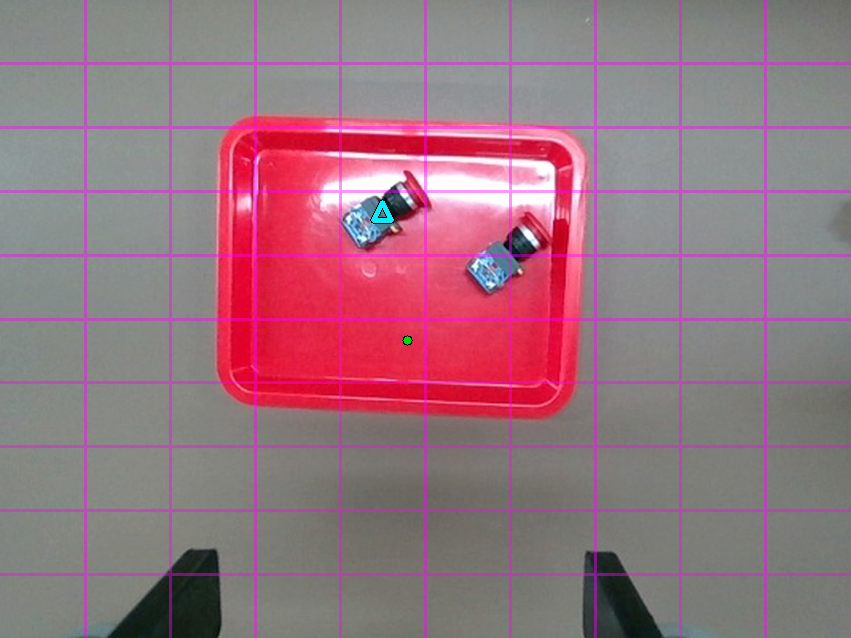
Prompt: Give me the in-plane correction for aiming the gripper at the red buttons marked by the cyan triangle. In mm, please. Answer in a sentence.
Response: The in-plane displacement between the gripper axis and the red buttons marked by the cyan triangle amounts to 44 mm left and 134 mm up.

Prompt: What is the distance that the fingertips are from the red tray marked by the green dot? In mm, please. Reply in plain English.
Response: Distance from the fingertips to the red tray marked by the green dot: 432 mm.

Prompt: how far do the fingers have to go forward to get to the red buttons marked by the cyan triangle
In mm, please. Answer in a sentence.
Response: The along-axis distance from the fingertips to the red buttons marked by the cyan triangle works out to 399 mm.

